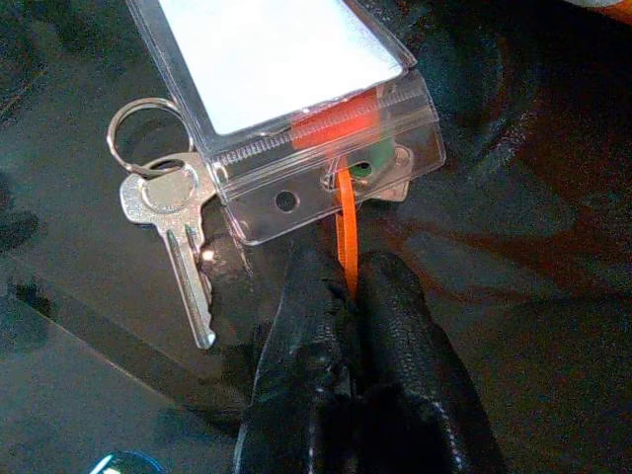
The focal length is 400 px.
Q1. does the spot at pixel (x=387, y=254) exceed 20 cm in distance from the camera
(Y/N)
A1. N

